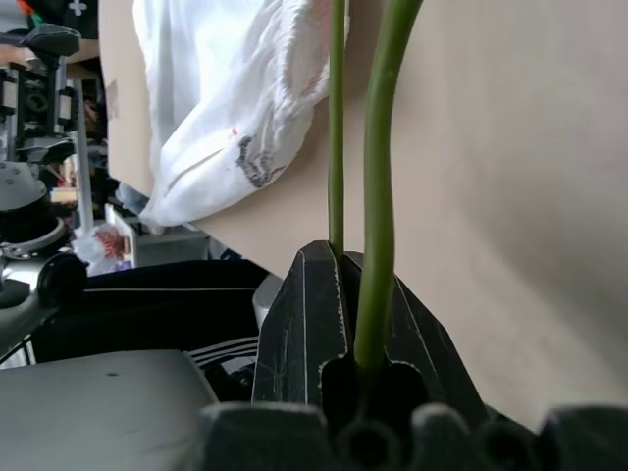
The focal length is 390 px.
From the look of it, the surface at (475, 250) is 12.5 centimetres from the camera.
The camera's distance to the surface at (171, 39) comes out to 32.0 centimetres.
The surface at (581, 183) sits 9.9 centimetres from the camera.
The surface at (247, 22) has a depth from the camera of 19.8 centimetres.
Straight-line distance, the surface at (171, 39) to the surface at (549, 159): 31.4 centimetres.
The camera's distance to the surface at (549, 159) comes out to 10.5 centimetres.
